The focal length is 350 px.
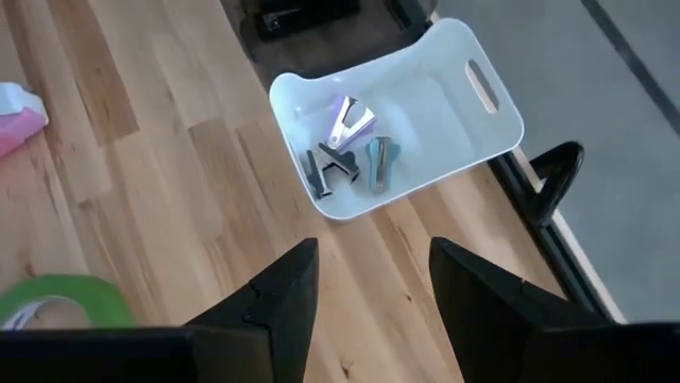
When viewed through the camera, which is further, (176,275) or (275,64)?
(275,64)

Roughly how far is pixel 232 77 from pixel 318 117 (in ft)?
0.36

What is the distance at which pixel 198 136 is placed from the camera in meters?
0.36

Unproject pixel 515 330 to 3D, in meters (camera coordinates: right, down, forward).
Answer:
(0.031, 0.025, 0.063)

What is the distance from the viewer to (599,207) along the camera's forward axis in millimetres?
1302

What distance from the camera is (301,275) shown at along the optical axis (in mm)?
79

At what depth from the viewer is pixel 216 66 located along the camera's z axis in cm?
38.2

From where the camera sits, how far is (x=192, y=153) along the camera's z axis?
0.36 metres

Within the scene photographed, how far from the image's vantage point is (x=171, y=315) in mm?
321

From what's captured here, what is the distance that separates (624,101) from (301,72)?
63.64 inches

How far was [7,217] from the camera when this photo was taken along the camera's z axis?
33.0cm

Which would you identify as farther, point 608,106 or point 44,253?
point 608,106

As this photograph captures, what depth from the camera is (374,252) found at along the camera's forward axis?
346 mm

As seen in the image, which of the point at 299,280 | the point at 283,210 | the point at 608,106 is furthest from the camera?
the point at 608,106

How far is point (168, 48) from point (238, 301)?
0.41 meters

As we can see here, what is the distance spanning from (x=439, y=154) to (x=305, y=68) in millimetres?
177

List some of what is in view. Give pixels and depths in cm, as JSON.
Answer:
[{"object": "white bin", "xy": [466, 121], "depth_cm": 36.6}]

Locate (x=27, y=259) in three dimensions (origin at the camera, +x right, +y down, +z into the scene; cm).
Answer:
(-30.3, 6.4, 32.3)
